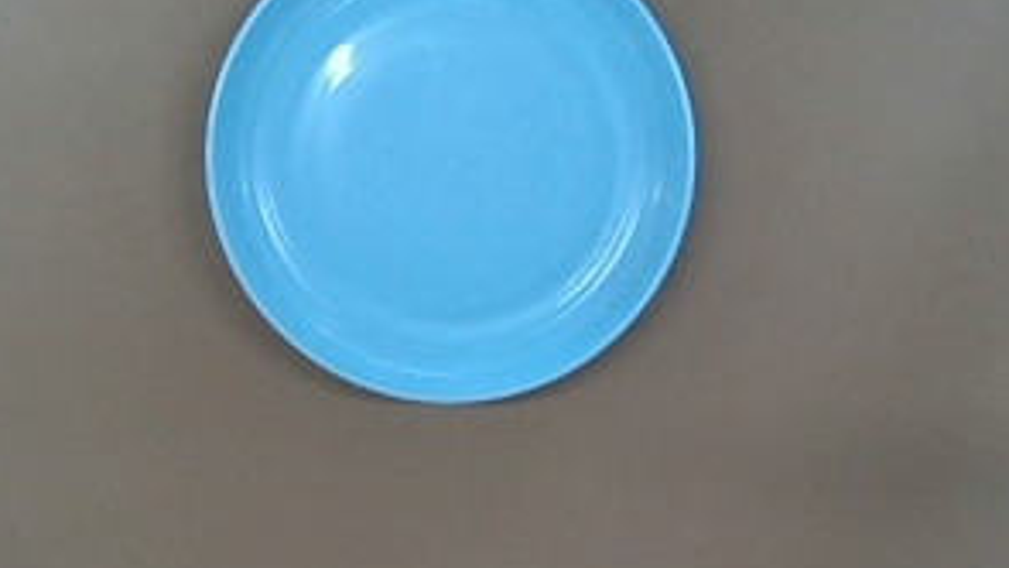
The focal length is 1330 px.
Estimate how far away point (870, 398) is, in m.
0.576
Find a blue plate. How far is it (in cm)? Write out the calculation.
Position in the image: (453, 155)
Edges: (210, 157), (692, 157)
Span in pixels = 692 − 210 = 482 px
Real span ≈ 19.9 cm
Distance from the camera = focal length × real span ÷ span in pixels = 1330 × 19.9 ÷ 482 = 54.9 cm
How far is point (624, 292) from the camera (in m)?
0.556
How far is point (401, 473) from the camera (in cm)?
58.3
